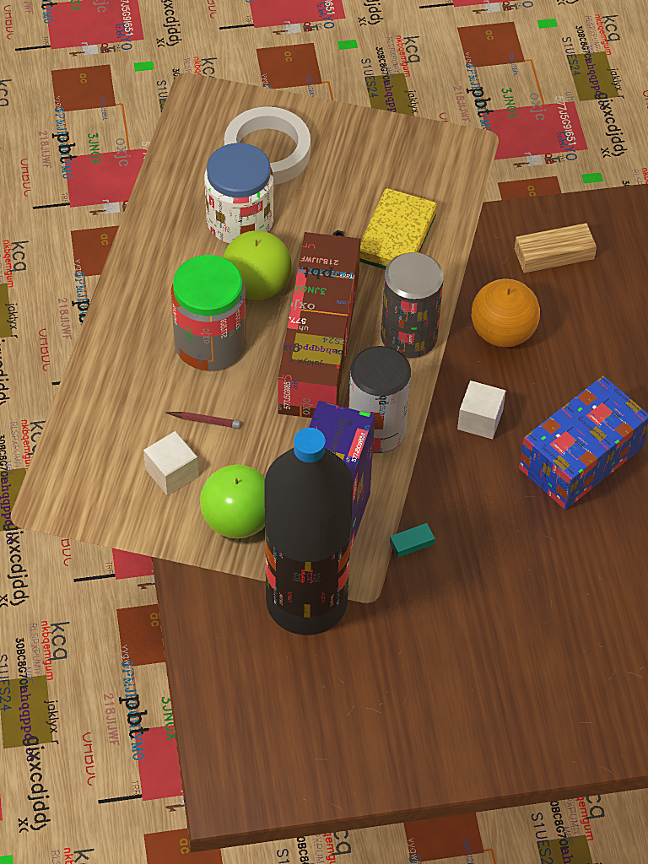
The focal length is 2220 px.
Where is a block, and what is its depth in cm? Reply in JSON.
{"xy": [481, 409], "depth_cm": 247.8}
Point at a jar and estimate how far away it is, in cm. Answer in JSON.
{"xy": [238, 191], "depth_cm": 257.0}
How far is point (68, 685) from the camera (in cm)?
309.8
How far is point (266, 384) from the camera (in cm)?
254.3
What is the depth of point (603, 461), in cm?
243.9
